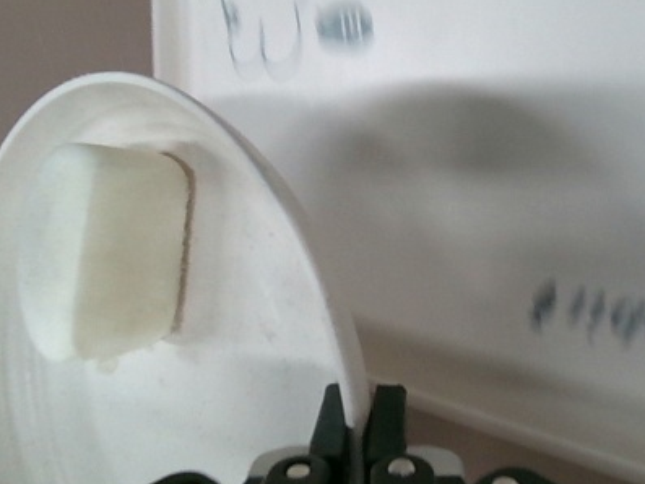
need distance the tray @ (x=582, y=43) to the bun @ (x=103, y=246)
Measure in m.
0.161 m

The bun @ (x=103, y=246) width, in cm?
4.9 cm

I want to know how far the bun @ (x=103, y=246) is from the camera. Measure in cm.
18.4 cm

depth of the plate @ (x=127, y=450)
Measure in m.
0.219 m

